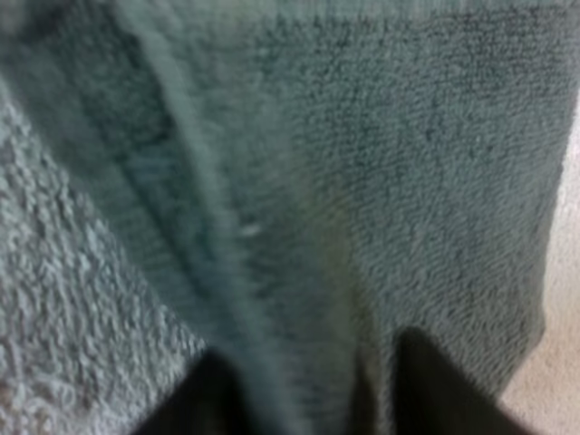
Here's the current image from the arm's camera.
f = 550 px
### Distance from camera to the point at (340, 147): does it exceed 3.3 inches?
yes

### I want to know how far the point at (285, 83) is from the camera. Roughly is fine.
4 inches

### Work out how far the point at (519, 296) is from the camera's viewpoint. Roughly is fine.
7 inches

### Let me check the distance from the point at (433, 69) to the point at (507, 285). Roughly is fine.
3 inches

